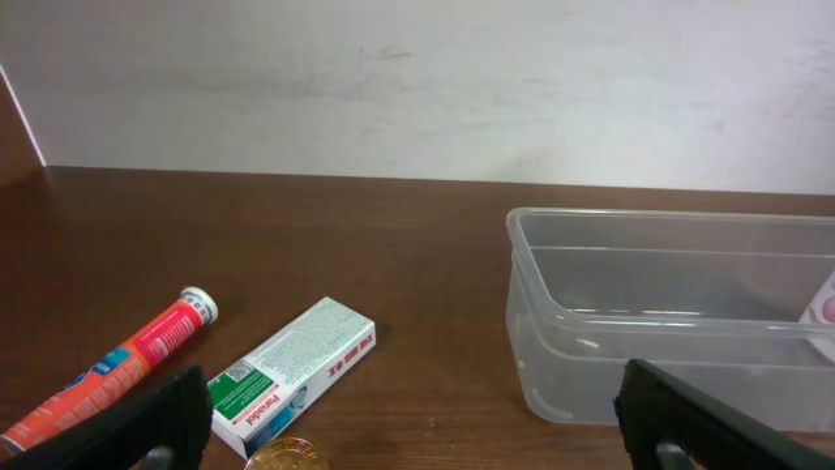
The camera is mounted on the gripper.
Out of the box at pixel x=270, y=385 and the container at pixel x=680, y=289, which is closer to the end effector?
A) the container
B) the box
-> B
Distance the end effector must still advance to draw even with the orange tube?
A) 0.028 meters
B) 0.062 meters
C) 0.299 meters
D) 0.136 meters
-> D
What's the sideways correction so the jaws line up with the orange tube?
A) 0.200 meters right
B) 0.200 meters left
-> B
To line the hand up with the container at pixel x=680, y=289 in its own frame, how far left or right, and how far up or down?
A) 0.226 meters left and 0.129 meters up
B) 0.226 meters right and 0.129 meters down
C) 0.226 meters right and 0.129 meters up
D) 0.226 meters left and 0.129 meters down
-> B
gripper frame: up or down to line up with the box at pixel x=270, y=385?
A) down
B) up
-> A
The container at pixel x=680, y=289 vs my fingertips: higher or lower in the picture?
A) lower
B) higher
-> B
